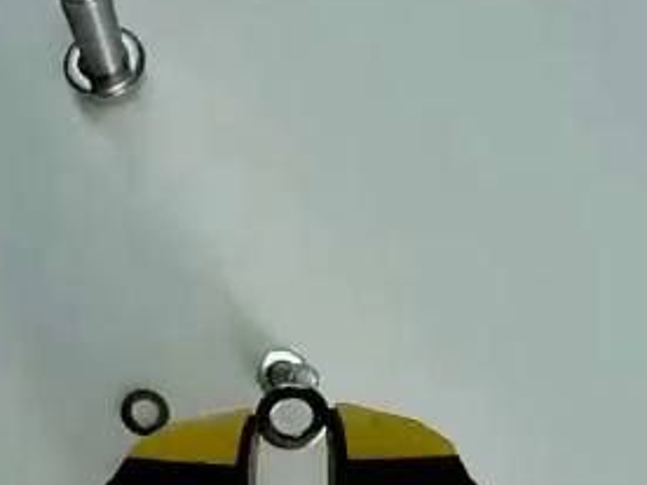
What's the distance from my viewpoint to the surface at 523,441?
20.7 cm
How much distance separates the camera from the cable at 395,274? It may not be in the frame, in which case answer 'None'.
None
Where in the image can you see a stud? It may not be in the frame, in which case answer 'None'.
280,373
